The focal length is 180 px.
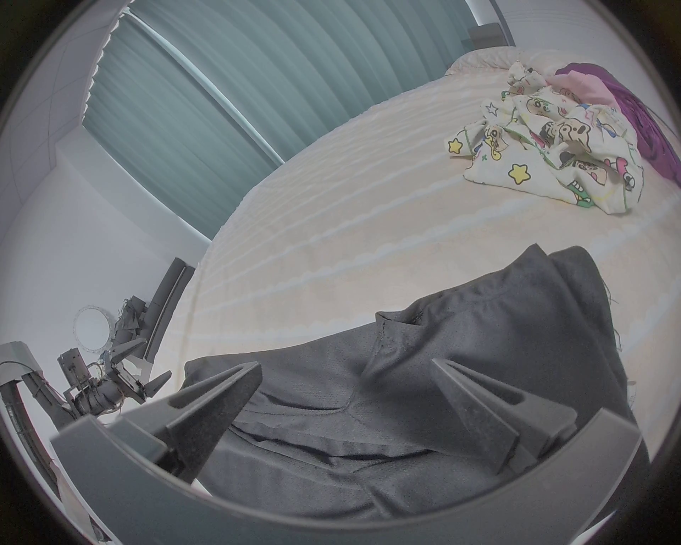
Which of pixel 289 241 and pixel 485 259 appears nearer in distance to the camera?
pixel 485 259

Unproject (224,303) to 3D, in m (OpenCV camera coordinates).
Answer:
(-0.266, 0.072, 0.380)

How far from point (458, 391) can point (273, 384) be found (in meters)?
0.180

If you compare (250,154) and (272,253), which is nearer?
(272,253)

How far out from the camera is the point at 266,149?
129.0 cm

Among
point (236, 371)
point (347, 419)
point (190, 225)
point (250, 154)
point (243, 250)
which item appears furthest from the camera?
point (190, 225)

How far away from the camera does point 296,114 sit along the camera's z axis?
3.515 feet

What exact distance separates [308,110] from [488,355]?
1.584m

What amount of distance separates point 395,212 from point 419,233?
55 millimetres

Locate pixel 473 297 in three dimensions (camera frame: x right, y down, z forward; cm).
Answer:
(9.7, 1.8, 11.5)

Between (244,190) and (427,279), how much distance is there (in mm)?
1975

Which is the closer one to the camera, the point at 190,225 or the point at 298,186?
the point at 298,186

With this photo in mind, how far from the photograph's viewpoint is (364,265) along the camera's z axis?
206 millimetres

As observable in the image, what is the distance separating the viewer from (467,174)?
0.593 feet

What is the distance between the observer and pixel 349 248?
0.237 m

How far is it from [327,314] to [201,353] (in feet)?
1.119

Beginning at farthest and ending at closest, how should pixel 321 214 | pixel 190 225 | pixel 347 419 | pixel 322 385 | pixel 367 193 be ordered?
pixel 190 225 → pixel 321 214 → pixel 367 193 → pixel 322 385 → pixel 347 419

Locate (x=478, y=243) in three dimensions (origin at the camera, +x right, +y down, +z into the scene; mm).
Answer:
(125, -26, 142)

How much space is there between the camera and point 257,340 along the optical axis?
24.3 cm

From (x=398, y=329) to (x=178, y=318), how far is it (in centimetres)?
86.7

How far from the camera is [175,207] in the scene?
68.23 inches

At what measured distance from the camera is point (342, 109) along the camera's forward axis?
3.421 ft

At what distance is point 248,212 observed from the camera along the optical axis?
2.591 feet
